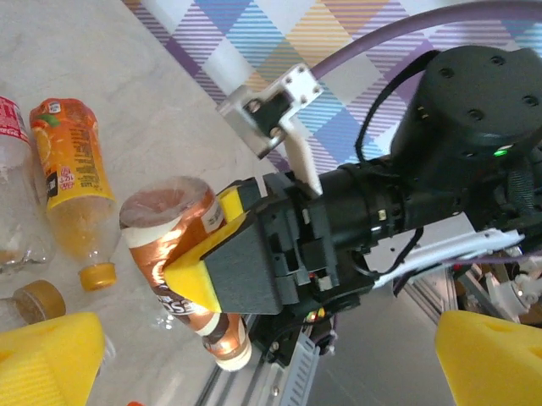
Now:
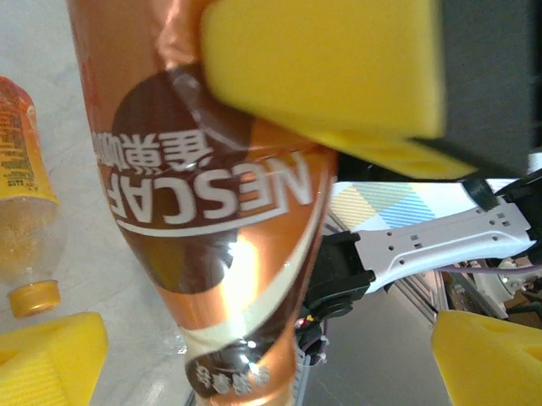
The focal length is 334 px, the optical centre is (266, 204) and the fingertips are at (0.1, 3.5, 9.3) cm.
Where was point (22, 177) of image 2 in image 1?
[91, 180]
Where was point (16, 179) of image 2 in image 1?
[87, 182]
